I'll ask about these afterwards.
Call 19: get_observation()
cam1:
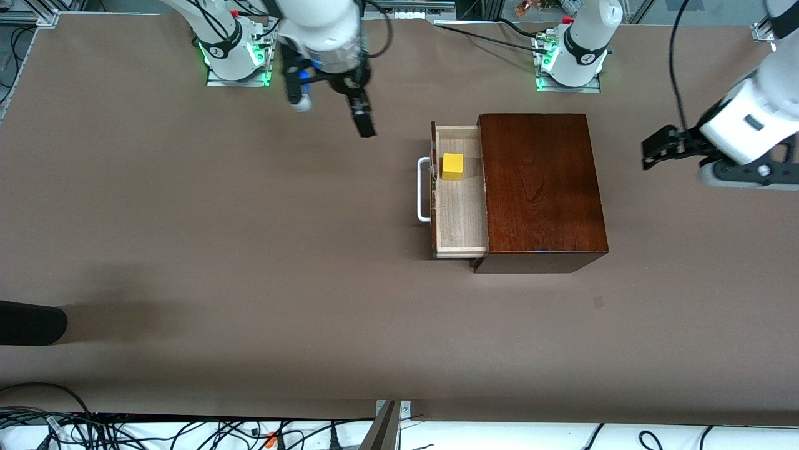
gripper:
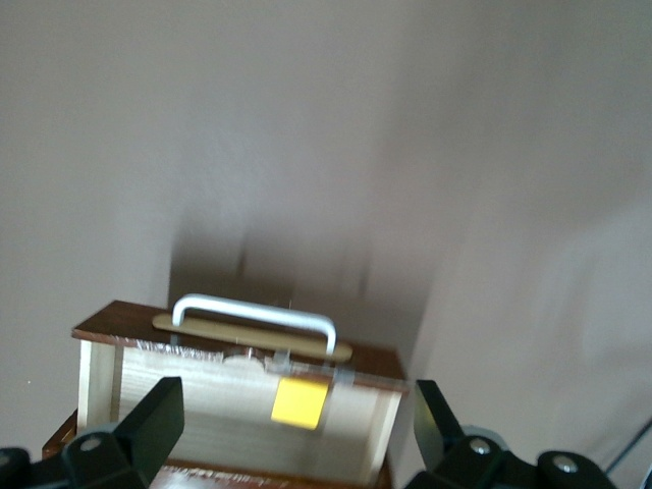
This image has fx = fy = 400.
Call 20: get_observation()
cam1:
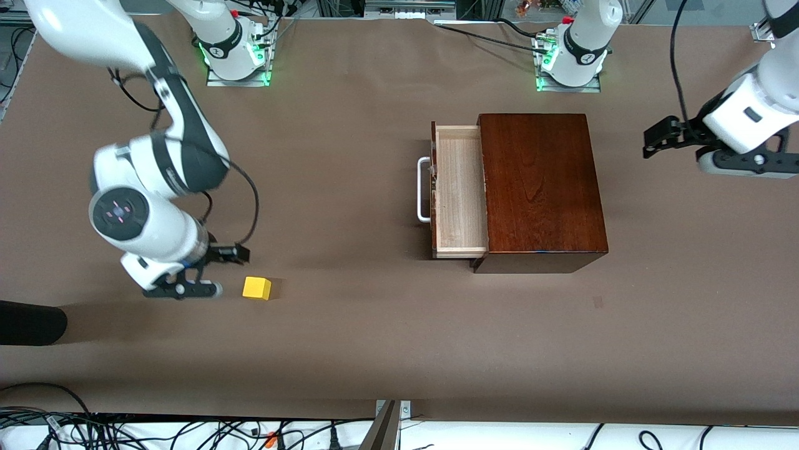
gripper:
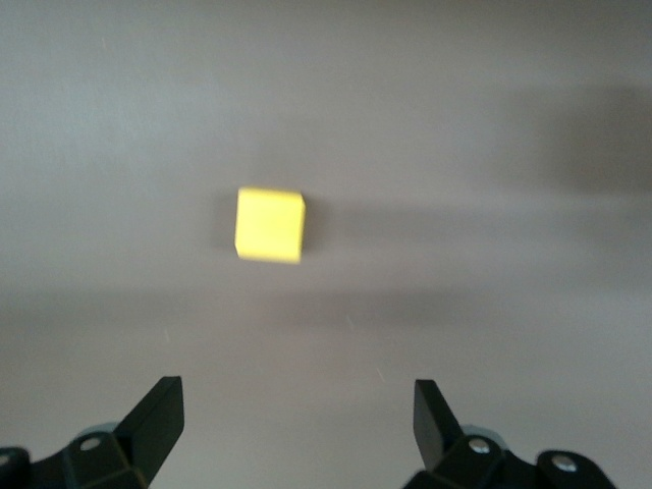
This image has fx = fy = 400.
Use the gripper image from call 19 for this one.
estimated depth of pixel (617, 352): 58.0cm
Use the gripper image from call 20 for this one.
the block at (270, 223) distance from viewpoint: 30.1cm
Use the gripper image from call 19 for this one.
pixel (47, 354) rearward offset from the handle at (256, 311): 18.1cm
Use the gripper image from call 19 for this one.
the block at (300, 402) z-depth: 41.1cm
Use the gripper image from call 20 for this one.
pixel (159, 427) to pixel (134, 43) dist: 31.0cm
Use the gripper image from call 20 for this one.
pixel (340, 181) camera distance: 35.5cm
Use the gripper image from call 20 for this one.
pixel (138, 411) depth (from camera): 12.3cm
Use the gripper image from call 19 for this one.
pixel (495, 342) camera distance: 57.5cm
